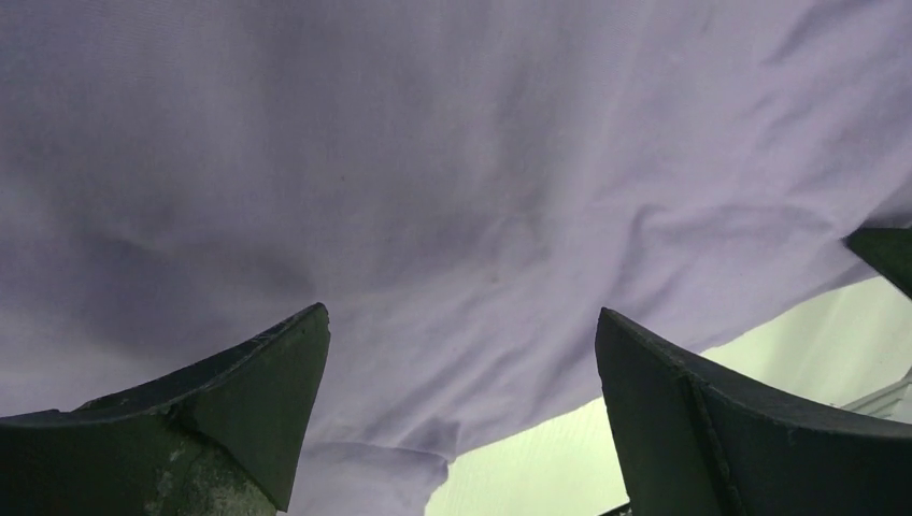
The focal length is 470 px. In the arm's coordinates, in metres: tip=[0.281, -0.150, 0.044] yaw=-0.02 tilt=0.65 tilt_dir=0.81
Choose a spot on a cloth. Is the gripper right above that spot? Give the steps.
Cloth: at (473, 169)
Where the gripper would land: (422, 277)
Offset right in the picture ≈ 0.019 m
Offset up in the picture ≈ 0.039 m
Picture right, in the arm's axes = (cos(yaw), sin(yaw)) = (cos(-0.02), sin(-0.02)) = (1.000, -0.020)
Picture up, in the arm's axes = (-sin(yaw), cos(yaw)) = (0.020, 1.000)
Move = offset right × picture right + offset up × picture up = 0.019 × (1.000, -0.020) + 0.039 × (0.020, 1.000) = (0.020, 0.039) m
Target = tip + move = (0.281, -0.150) + (0.020, 0.039) = (0.301, -0.111) m
Length of the move = √(0.020² + 0.039²) = 0.044 m
Lined up (within 0.02 m)? 0.044 ≥ 0.02, so no
